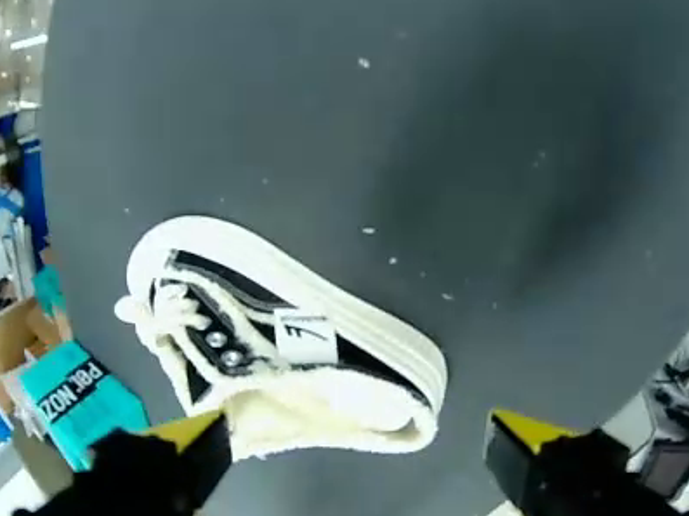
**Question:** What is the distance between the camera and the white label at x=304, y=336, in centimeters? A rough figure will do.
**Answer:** About 20 cm.

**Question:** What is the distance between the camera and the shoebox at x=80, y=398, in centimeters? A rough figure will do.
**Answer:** About 43 cm.

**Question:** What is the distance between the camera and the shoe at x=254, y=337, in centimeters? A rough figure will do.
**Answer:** About 20 cm.

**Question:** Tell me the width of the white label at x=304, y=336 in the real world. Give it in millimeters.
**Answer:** I'd say 33 mm.

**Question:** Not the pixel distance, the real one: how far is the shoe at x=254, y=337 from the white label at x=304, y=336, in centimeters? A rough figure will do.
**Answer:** roughly 3 cm

